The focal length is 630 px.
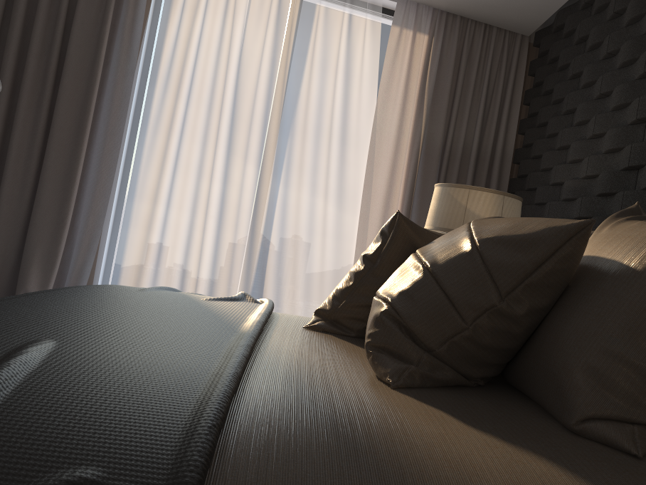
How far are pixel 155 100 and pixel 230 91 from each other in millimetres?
442

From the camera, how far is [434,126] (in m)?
4.06

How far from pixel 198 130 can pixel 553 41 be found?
2.24 m

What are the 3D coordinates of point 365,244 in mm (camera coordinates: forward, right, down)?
(4030, 274, 14)

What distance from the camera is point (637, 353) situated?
3.45 feet

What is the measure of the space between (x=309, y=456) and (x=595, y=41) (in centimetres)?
290

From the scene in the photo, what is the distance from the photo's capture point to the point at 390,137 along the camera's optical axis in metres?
4.04

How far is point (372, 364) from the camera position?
1.29m

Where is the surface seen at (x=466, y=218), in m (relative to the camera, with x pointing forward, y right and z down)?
(2.78, 0.65, -0.11)

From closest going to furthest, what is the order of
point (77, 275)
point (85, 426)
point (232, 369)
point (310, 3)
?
point (85, 426) < point (232, 369) < point (77, 275) < point (310, 3)

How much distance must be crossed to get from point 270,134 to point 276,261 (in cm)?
79

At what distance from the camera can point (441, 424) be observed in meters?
1.00

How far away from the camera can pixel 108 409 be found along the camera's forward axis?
83 centimetres

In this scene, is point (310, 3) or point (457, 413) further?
point (310, 3)

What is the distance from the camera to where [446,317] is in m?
1.28

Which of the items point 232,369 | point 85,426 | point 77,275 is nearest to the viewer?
point 85,426

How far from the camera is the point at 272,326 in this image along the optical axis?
1.78 m

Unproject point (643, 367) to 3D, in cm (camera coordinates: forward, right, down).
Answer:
(104, 56, 22)

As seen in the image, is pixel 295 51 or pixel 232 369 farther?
pixel 295 51

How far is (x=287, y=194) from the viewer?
12.9 feet

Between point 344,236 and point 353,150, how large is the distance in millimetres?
549

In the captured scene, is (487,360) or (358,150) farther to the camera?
(358,150)

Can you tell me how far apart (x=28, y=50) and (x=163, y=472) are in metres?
3.53
